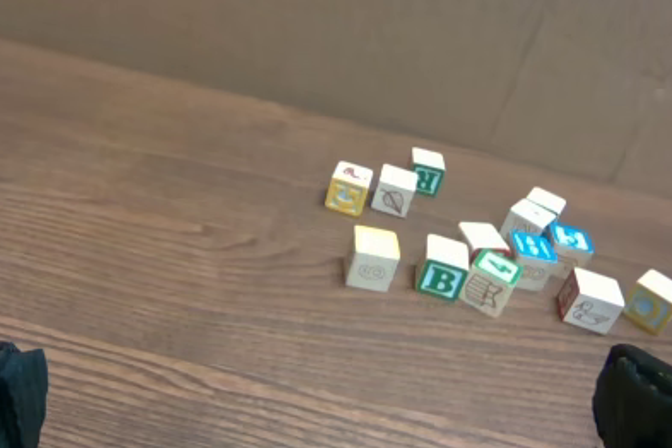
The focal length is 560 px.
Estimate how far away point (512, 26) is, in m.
0.566
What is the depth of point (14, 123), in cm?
47.4
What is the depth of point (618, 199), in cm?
59.6
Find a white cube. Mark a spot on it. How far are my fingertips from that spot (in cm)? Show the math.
Where the fingertips would meet: pixel (294, 376), depth: about 9.5 cm
White cube: pixel (592, 298), depth: about 37.9 cm
Ahead = object depth - fingertip depth = 37.9 - 9.5 = 28.4 cm
Right of the fingertips: about 20.1 cm
Down from the fingertips: about 4.8 cm
Distance = sqrt(ahead^2 + right^2 + down^2) = sqrt(28.4^2 + 20.1^2 + 4.8^2) = 35.1 cm
